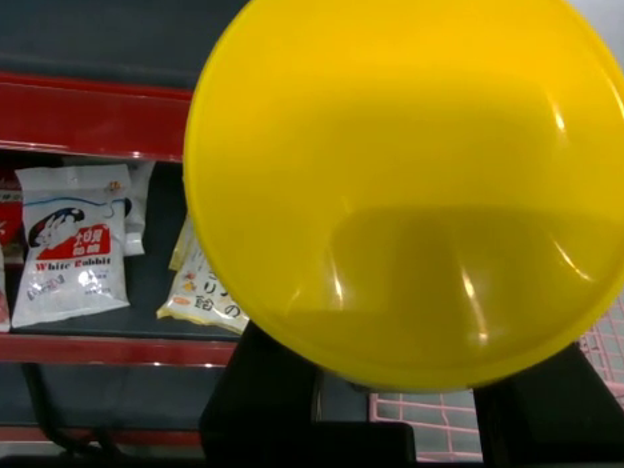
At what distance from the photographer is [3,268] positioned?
0.607 meters

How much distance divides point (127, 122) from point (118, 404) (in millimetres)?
870

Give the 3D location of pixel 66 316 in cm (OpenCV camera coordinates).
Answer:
(-31.7, 10.8, 59.9)

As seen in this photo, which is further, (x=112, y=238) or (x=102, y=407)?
(x=102, y=407)

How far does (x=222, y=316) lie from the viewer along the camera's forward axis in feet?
1.951

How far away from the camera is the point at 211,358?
2.013ft

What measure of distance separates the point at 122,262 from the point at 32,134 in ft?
1.332

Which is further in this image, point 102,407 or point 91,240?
point 102,407

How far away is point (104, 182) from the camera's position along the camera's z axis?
25.86 inches

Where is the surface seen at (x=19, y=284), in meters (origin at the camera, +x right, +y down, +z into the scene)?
(-0.379, 0.066, 0.608)

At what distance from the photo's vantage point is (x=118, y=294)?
0.609 meters

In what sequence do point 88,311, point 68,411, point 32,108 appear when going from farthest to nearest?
point 68,411 > point 88,311 > point 32,108

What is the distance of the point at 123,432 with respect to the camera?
929 mm

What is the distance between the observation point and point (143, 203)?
0.688 metres

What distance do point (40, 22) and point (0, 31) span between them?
1.9cm

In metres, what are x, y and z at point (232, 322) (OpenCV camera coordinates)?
(-0.104, 0.118, 0.596)

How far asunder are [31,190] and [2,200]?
0.155 feet

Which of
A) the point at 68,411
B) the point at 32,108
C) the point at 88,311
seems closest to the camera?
the point at 32,108

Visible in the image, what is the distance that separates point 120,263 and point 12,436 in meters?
0.561

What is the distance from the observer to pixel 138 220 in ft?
2.176

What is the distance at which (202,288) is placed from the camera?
604 mm

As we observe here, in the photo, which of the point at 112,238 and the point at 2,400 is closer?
the point at 112,238

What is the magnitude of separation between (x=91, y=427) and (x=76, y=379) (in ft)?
0.338
